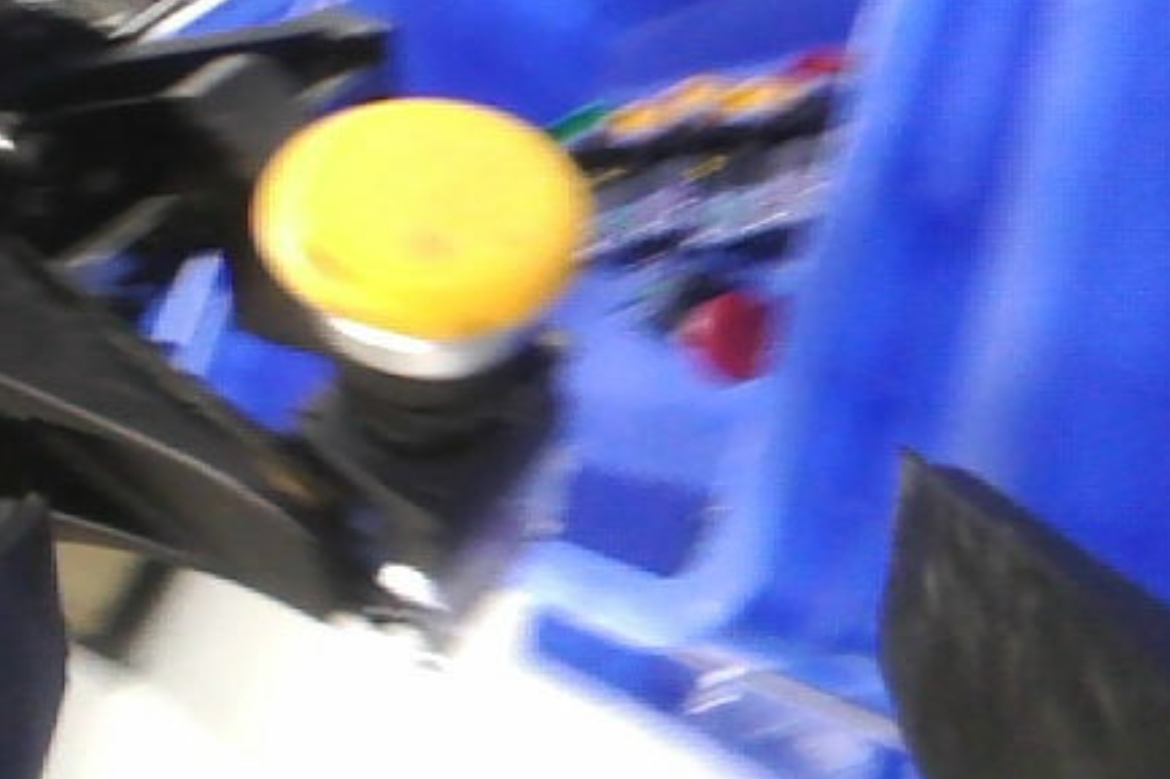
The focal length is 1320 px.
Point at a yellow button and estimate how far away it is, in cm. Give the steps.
Pixel: (427, 219)
Edges: (264, 172), (571, 256)
Size in the image = sqrt((571 - 264)^2 + (256 - 172)^2) = 318 px
Actual size: about 4.0 cm
Depth = focal length * actual size / size in the image = 1320 * 4.0 / 318 = 16.6 cm
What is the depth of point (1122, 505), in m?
0.233
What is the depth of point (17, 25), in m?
0.227
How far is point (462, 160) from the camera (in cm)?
16.6
